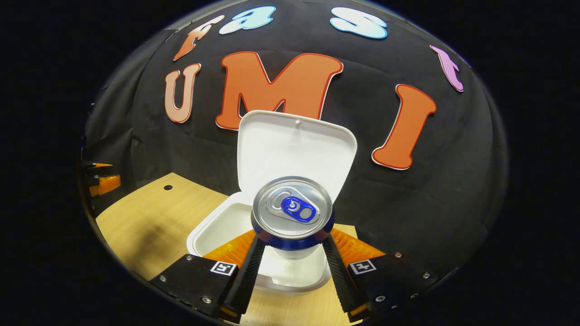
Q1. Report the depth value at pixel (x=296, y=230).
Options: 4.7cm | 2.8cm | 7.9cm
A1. 7.9cm

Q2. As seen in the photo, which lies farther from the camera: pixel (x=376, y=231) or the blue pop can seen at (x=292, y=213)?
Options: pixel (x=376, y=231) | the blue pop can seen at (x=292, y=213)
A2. pixel (x=376, y=231)

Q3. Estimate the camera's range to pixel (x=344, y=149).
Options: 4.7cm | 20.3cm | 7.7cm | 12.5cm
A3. 20.3cm

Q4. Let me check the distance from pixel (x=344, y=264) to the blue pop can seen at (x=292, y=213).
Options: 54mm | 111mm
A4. 54mm

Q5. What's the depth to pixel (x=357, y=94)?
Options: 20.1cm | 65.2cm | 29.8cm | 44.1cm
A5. 29.8cm

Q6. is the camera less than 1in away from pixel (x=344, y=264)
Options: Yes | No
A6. No

